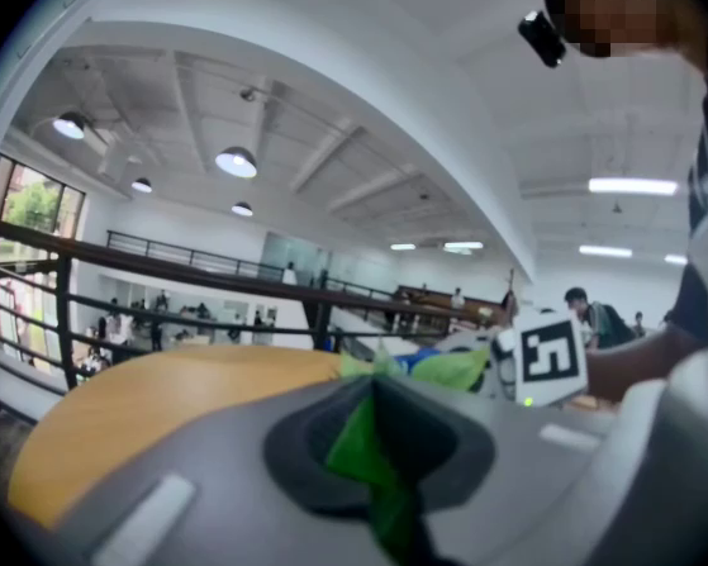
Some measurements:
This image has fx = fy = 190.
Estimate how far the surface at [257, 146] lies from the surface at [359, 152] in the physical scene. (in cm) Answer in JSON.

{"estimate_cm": 211.2}

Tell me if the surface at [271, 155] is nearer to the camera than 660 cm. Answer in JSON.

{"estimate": true}

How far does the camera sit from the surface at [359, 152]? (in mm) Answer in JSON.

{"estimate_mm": 3268}

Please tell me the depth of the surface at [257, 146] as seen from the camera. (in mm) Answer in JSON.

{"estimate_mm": 3251}

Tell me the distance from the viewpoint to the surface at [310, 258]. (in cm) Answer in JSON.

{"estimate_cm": 612.9}

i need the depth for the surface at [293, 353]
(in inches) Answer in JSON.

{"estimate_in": 27.3}

